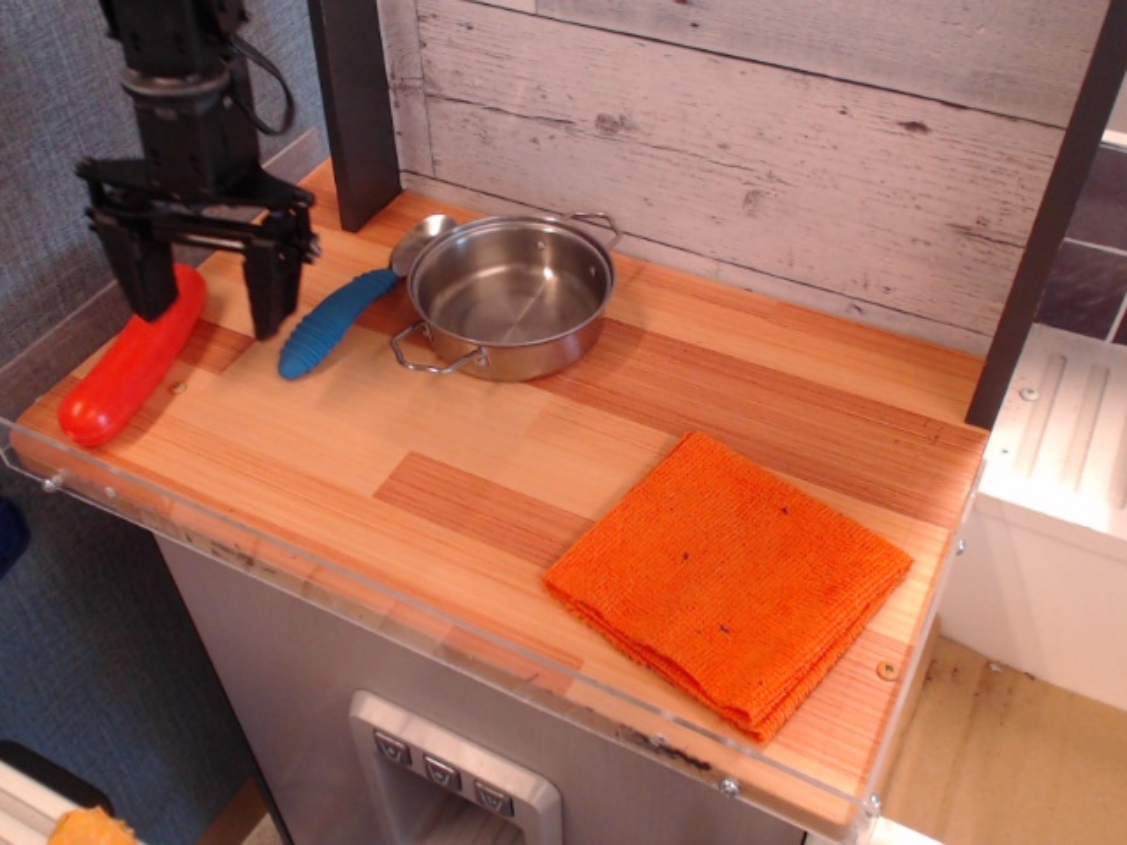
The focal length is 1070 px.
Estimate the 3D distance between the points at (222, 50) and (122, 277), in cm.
10.6
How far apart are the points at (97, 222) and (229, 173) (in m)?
0.060
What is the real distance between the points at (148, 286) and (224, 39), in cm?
11.8
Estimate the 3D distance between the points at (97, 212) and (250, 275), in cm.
6.9
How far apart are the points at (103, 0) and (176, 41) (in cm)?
2.9
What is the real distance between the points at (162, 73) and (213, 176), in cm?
4.3
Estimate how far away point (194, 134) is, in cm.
41.2
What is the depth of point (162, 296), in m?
0.479
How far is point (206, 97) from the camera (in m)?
0.410
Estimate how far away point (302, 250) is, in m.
0.441
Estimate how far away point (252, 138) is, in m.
0.452
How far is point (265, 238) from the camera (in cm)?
43.2
